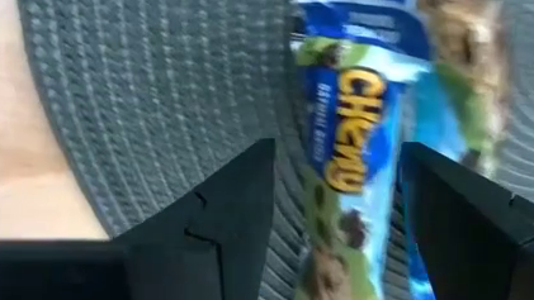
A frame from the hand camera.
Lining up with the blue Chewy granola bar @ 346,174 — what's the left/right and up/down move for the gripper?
The move is 0.0 cm left and 0.3 cm down.
